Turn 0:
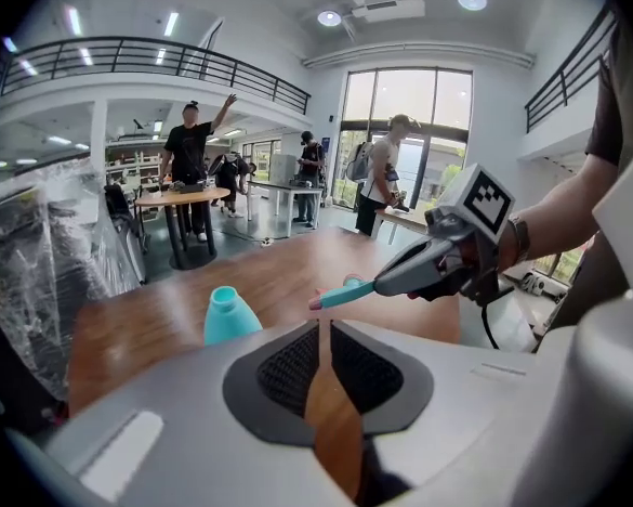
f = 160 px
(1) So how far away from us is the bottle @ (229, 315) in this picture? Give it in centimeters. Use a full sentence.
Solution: The bottle @ (229, 315) sits 14.1 cm from the camera.
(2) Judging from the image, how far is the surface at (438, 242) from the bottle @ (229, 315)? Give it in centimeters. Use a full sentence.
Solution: The segment joining the surface at (438, 242) and the bottle @ (229, 315) has a length of 23.2 cm.
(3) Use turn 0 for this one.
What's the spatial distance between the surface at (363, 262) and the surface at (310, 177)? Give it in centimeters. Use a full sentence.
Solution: The surface at (310, 177) lies at a distance from the surface at (363, 262) of about 261.4 cm.
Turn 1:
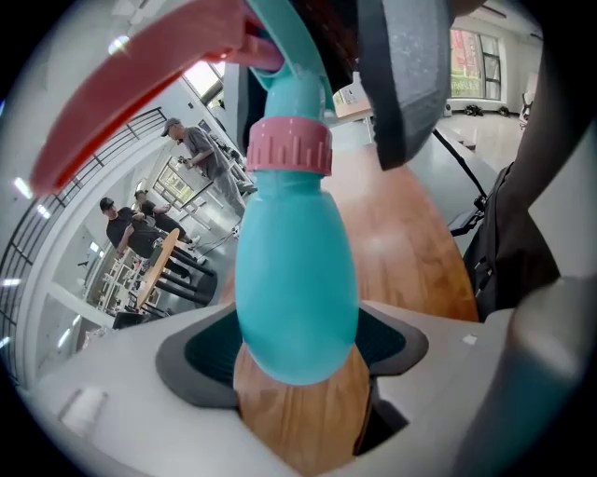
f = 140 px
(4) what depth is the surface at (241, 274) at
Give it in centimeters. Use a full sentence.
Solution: Looking through the camera, the surface at (241, 274) is about 8.1 cm away.
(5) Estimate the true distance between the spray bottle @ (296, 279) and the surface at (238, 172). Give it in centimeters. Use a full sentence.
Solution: The direct distance between the spray bottle @ (296, 279) and the surface at (238, 172) works out to 294.7 cm.
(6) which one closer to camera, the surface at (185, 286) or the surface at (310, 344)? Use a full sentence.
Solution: When the surface at (185, 286) and the surface at (310, 344) are compared by distance to the camera, the closer is the surface at (310, 344).
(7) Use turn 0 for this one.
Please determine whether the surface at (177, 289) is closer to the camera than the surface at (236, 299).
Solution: No
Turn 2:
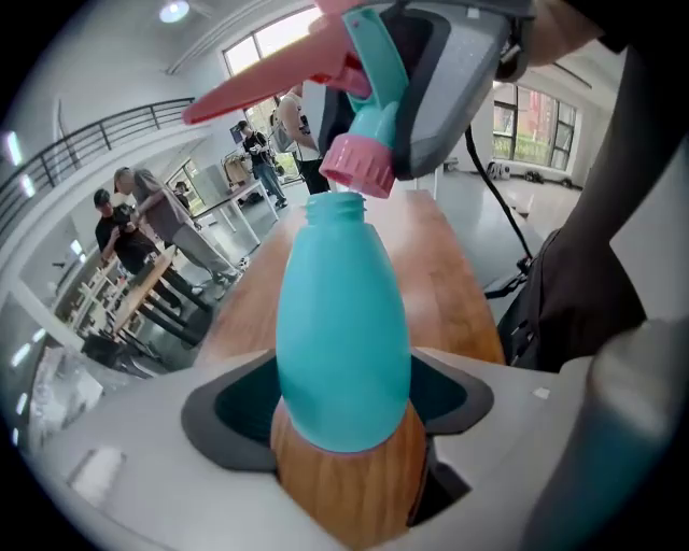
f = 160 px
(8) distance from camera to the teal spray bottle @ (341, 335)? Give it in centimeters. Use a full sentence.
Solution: The camera is separated from the teal spray bottle @ (341, 335) by 5.4 cm.
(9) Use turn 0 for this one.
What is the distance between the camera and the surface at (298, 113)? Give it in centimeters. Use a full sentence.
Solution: The z-distance from the camera to the surface at (298, 113) is 374.0 cm.
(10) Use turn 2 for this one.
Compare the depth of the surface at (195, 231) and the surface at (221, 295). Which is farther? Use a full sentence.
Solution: Out of the surface at (195, 231) and the surface at (221, 295), the one further from the camera is the surface at (221, 295).
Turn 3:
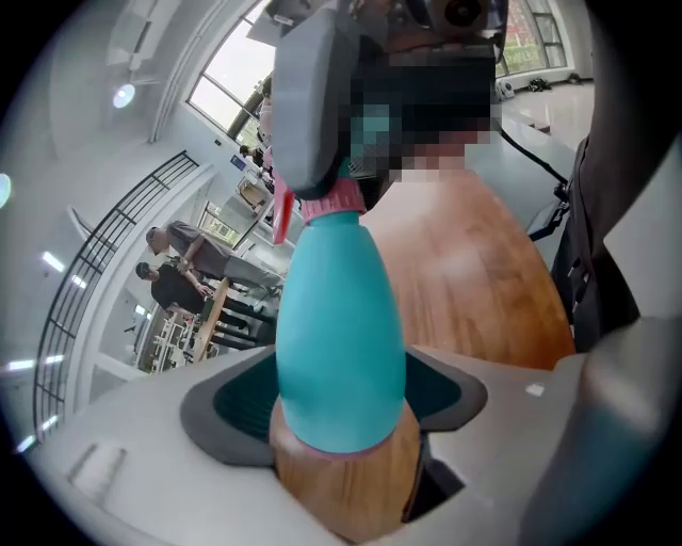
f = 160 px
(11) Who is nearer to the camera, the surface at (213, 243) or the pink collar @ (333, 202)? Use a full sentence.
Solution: The nearer to the camera, of the surface at (213, 243) and the pink collar @ (333, 202), is the pink collar @ (333, 202).
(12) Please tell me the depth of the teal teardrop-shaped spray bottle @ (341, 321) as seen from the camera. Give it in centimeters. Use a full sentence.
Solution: In this image, the depth of the teal teardrop-shaped spray bottle @ (341, 321) is roughly 7.3 cm.
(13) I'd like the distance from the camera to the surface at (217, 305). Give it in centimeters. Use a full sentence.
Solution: The camera is separated from the surface at (217, 305) by 124.4 cm.
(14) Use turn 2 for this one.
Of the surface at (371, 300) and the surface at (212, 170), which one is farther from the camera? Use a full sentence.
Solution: Between the surface at (212, 170) and the surface at (371, 300), the greater distance from the camera belongs to the surface at (212, 170).
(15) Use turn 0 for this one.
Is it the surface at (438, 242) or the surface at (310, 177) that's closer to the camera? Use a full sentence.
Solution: Between the surface at (438, 242) and the surface at (310, 177), the one that comes first in depth is the surface at (438, 242).
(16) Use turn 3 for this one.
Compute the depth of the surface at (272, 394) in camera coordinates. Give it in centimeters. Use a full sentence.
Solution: The photo places the surface at (272, 394) at a depth of 8.5 cm.
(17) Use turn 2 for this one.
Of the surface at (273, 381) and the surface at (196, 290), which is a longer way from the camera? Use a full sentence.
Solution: Ranking the surface at (273, 381) and the surface at (196, 290) by depth, the farther comes out as the surface at (196, 290).
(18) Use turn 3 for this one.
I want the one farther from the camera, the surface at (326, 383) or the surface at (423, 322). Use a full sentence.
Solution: Between the surface at (326, 383) and the surface at (423, 322), the more distant from the lens is the surface at (423, 322).
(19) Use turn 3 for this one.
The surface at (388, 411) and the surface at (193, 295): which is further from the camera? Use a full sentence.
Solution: From the camera's viewpoint, the farther of the surface at (388, 411) and the surface at (193, 295) is the surface at (193, 295).
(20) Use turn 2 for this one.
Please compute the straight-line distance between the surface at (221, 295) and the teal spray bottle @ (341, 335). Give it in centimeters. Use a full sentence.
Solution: The straight-line distance between the surface at (221, 295) and the teal spray bottle @ (341, 335) is 203.3 cm.
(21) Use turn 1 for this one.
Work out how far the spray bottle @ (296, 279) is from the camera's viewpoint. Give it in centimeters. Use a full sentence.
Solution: The spray bottle @ (296, 279) has a depth from the camera of 7.1 cm.
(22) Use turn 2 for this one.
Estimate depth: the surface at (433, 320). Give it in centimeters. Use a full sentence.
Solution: The camera sees the surface at (433, 320) at a depth of 23.2 cm.
